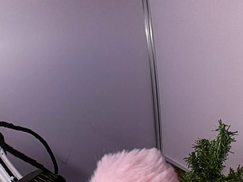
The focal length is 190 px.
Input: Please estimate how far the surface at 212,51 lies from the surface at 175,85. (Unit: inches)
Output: 10.3 inches
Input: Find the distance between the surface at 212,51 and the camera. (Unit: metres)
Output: 0.640 metres
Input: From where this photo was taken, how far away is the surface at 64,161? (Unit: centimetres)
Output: 76.4 centimetres
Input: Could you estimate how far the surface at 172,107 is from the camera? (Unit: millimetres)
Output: 895 millimetres
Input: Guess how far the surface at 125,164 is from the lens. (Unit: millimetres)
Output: 71 millimetres
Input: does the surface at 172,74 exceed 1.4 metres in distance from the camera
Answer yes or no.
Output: No
